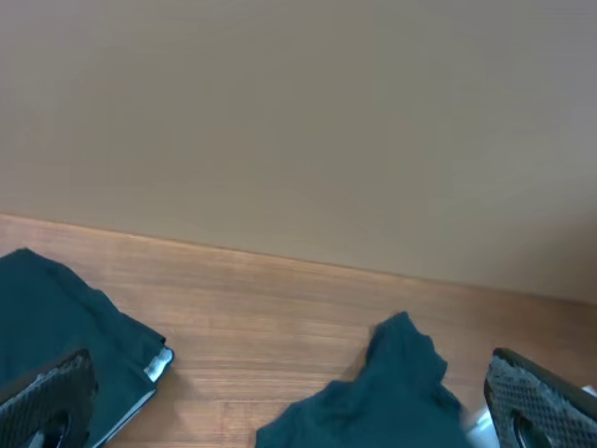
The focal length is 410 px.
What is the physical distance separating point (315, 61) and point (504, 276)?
0.65 m

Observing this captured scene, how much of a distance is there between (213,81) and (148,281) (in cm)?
32.0

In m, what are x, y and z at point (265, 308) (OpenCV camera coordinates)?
(-0.054, 0.138, 0.663)

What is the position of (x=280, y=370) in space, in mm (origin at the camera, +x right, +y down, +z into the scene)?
(-27, 214, 590)

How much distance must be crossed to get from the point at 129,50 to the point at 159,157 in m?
0.15

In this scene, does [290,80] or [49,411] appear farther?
[290,80]

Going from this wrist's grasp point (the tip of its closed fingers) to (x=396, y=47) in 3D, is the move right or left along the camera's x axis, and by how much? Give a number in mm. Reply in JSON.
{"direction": "right", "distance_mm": 121}

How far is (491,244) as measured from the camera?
31.14 inches

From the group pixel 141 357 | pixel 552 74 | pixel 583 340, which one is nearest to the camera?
pixel 141 357

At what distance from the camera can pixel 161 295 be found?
0.62 metres

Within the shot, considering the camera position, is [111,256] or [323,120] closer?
[323,120]

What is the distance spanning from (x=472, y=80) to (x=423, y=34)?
0.10m

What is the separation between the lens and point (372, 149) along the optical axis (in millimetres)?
603

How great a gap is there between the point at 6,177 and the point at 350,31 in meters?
0.52

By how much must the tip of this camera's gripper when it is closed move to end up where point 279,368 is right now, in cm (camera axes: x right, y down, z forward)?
(-2.7, 17.9, 49.6)

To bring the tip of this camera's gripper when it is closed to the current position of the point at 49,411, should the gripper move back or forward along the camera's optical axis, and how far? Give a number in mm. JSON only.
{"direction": "back", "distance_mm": 18}

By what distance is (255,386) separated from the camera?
1.840 feet

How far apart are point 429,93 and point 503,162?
0.634ft

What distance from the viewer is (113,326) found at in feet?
1.52

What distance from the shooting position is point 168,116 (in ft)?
1.76

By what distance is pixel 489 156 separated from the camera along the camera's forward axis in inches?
24.84

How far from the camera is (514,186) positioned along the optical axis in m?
0.68

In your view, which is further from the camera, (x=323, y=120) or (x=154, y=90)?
(x=323, y=120)

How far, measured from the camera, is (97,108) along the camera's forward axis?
519mm

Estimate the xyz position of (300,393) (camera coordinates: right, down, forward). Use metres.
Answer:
(0.002, 0.243, 0.575)

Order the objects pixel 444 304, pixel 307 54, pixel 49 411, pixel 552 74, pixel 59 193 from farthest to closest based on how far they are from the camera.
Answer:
pixel 444 304 → pixel 59 193 → pixel 552 74 → pixel 307 54 → pixel 49 411

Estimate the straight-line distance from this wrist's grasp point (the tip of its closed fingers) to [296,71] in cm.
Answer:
46.7
